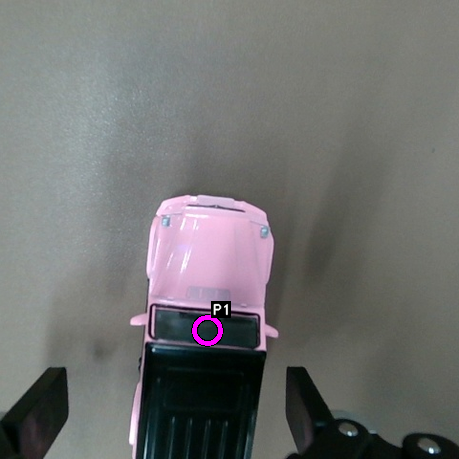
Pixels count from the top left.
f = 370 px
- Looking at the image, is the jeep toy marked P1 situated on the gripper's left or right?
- right
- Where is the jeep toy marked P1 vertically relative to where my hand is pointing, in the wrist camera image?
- Around 3.0 cm up, I think.
